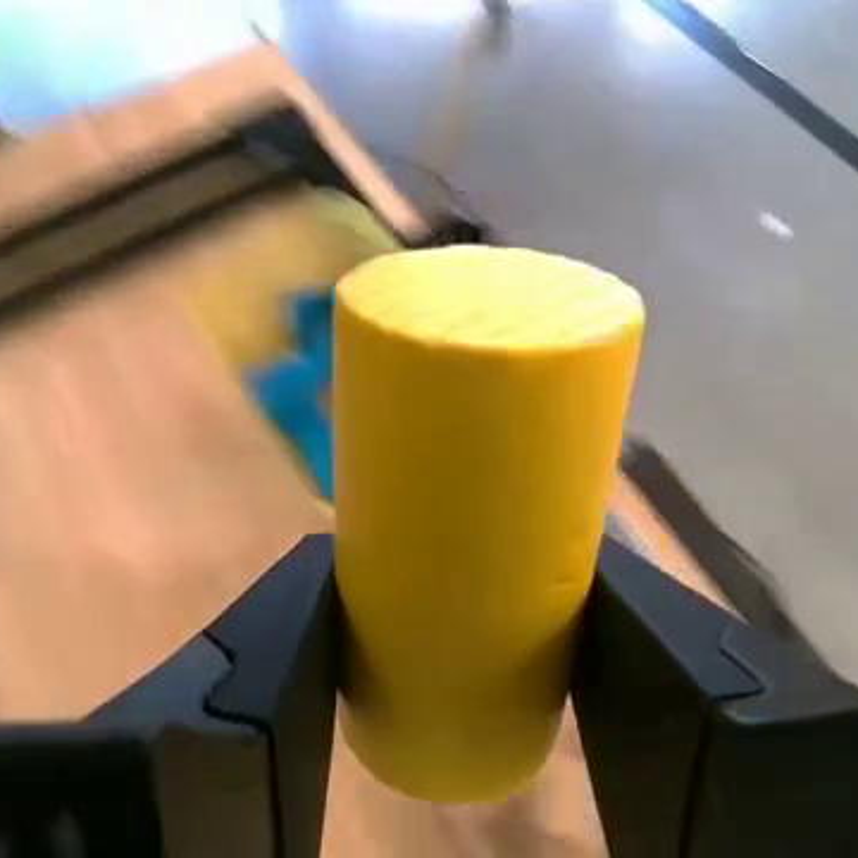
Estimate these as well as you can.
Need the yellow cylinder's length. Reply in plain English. Somewhere around 6.3 centimeters.
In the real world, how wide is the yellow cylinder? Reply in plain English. Around 2.8 centimeters, I'd say.
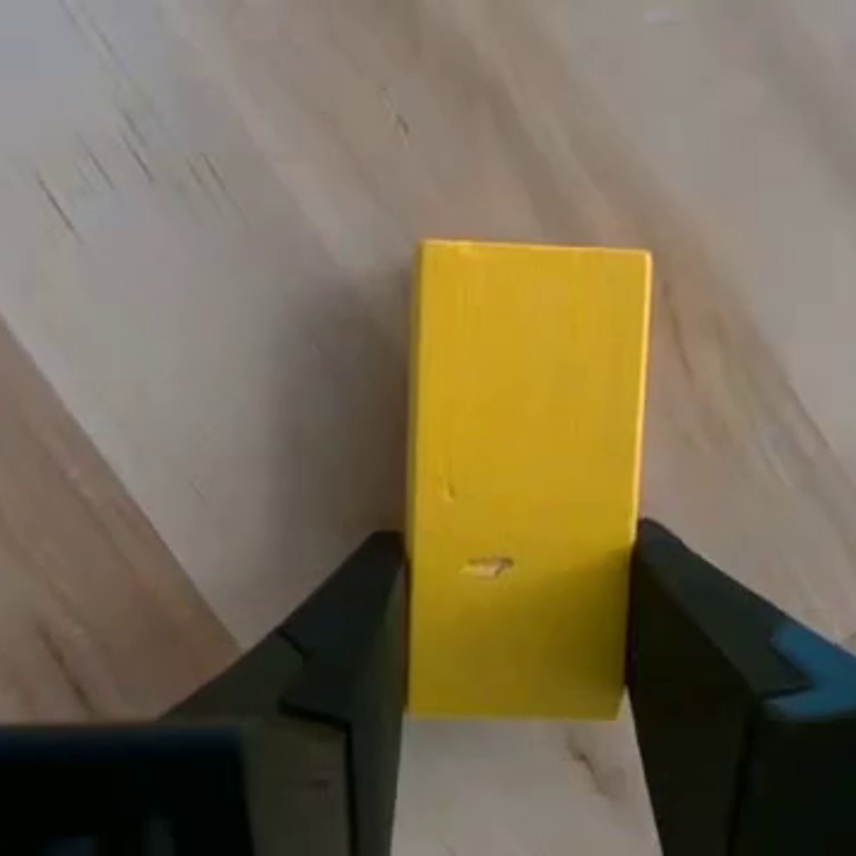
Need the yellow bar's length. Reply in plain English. Somewhere around 5.7 centimeters.
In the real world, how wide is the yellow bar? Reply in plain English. Around 2.8 centimeters, I'd say.
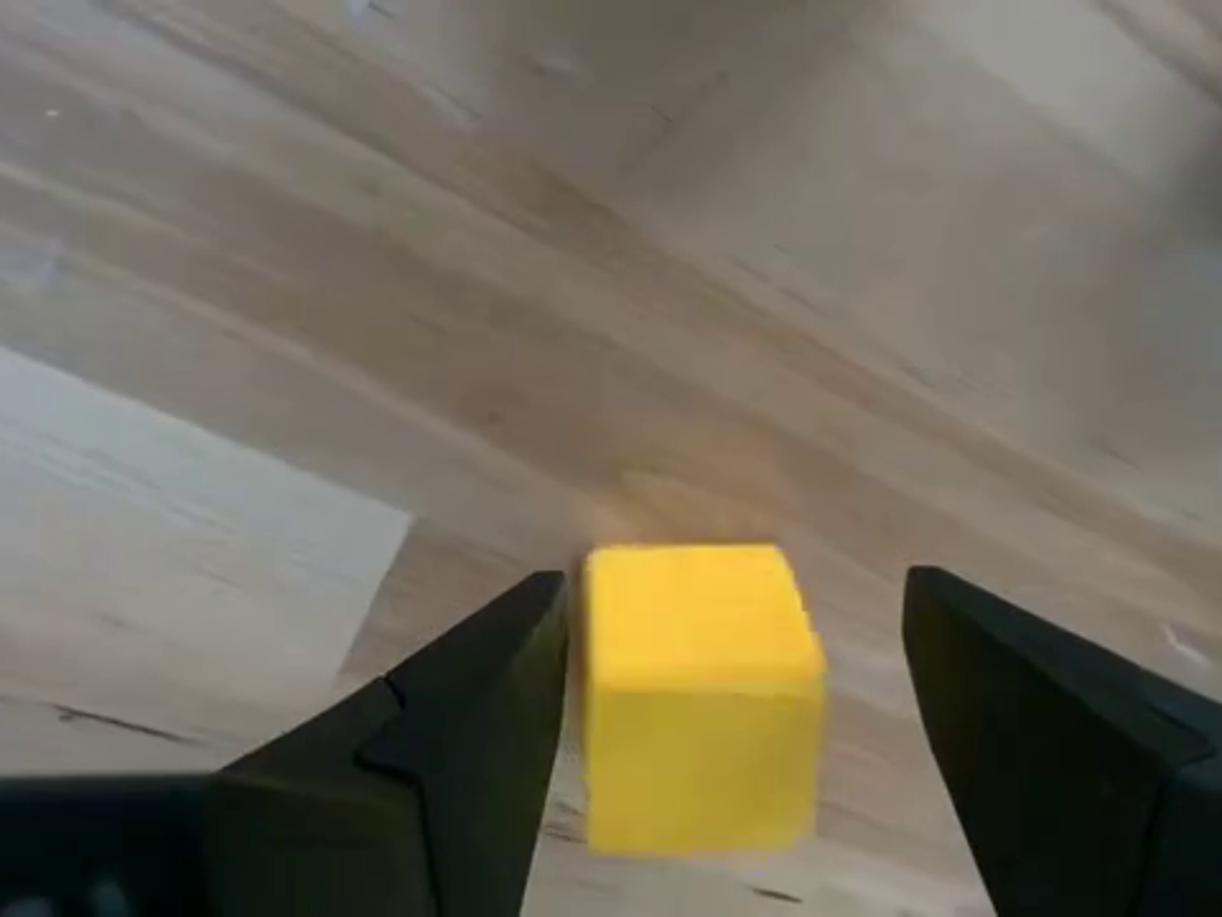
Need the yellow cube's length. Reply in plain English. Somewhere around 4.2 centimeters.
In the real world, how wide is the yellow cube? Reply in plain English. Around 2.8 centimeters, I'd say.
